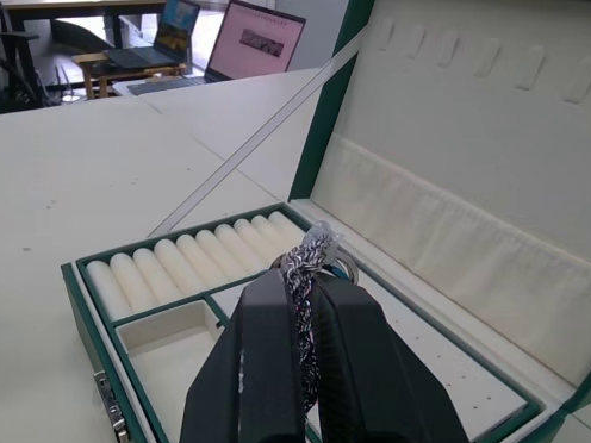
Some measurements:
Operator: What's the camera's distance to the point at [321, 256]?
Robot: about 10.2 centimetres
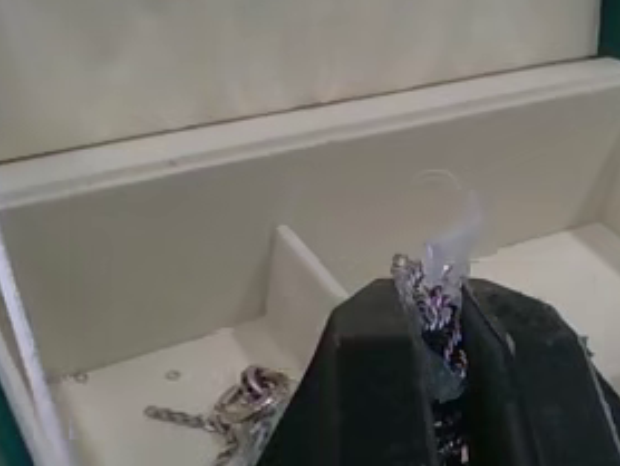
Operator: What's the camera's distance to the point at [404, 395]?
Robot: about 7.0 centimetres
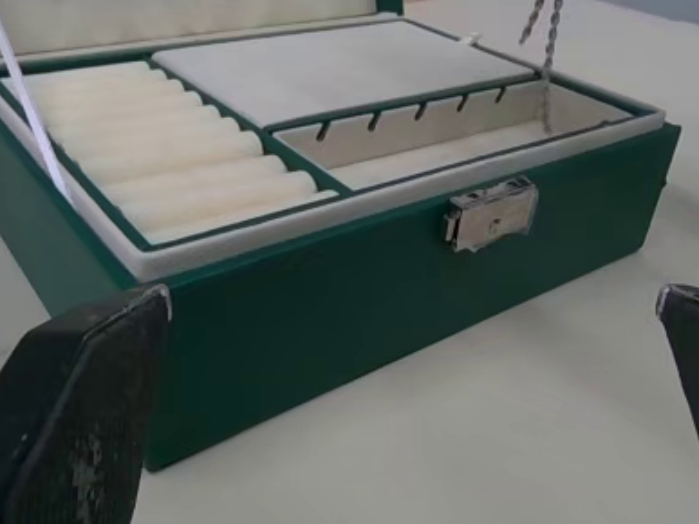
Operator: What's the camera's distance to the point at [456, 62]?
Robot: about 32.0 centimetres
